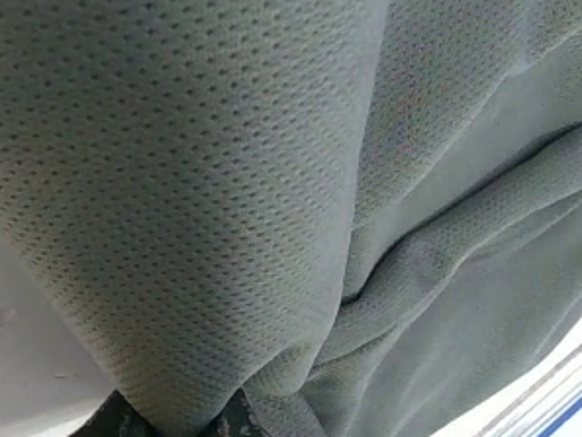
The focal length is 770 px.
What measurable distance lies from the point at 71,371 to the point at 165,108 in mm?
69

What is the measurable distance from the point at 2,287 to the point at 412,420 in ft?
0.54

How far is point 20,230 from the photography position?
0.290ft

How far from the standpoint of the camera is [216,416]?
0.12 meters

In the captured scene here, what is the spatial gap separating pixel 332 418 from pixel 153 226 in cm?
11.9

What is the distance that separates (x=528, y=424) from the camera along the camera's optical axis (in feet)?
1.24

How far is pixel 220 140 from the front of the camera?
0.08 m

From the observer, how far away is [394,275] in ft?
0.58

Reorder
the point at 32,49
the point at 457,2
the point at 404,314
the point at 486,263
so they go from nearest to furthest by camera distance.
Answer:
the point at 32,49 < the point at 457,2 < the point at 404,314 < the point at 486,263

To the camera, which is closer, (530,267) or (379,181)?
(379,181)

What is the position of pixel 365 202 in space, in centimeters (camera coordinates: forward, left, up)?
(14.5, -1.3, 0.3)

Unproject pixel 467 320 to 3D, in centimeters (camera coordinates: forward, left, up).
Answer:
(22.6, -5.1, -3.0)

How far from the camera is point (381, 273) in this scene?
0.17 metres

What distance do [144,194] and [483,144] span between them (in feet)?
0.35

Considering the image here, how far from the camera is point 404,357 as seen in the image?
0.21 m

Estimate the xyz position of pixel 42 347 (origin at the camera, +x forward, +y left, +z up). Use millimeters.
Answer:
(122, 41, -21)

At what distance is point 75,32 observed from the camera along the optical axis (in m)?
0.07

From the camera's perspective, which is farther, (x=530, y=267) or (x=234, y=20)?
(x=530, y=267)

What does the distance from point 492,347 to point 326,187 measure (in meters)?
0.16

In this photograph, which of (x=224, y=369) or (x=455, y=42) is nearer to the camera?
(x=224, y=369)

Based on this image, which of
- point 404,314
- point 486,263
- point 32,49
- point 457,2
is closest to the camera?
point 32,49

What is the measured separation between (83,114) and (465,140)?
0.347 feet

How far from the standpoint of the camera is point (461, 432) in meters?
0.31
